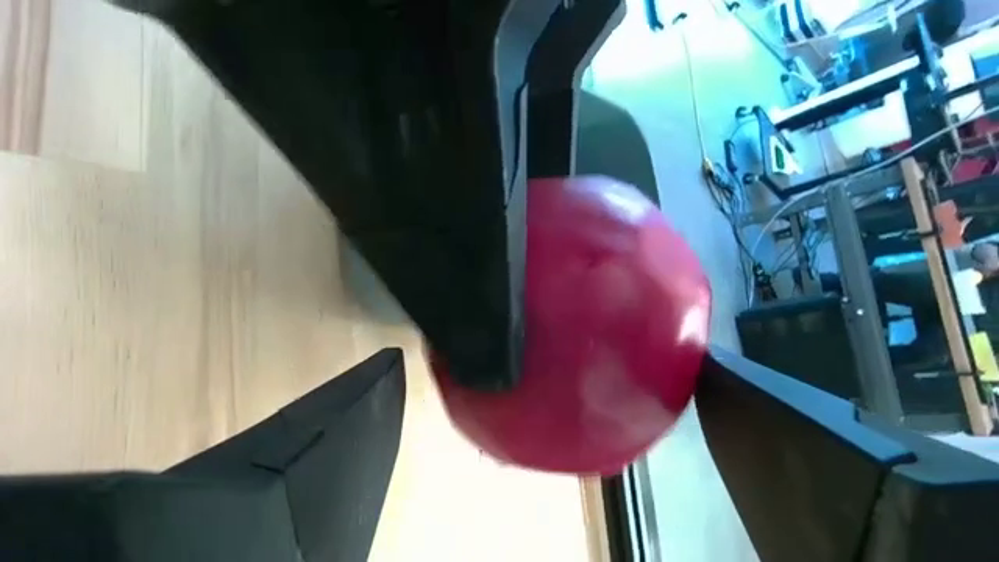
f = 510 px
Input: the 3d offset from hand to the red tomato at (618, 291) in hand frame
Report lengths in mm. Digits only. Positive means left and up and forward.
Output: (-9, +23, -12)
